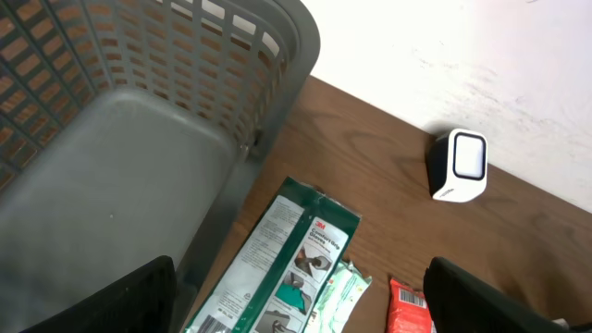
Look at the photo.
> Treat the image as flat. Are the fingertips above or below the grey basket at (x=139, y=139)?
Below
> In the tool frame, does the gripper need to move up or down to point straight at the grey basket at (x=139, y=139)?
Down
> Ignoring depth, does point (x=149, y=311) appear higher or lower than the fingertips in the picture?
Lower
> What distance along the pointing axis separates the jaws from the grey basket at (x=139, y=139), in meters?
0.338 meters
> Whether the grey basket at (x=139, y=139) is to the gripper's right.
No
